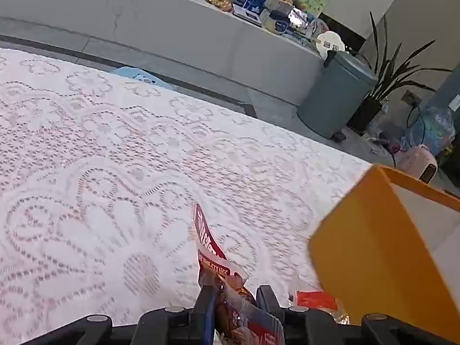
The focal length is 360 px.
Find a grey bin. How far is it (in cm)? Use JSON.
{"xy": [346, 79], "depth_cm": 148.8}
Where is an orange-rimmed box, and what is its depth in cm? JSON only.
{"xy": [401, 249], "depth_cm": 25.6}
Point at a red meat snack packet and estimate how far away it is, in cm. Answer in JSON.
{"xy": [251, 333], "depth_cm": 12.2}
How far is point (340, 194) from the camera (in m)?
0.475
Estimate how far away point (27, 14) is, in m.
1.159
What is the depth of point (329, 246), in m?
0.332
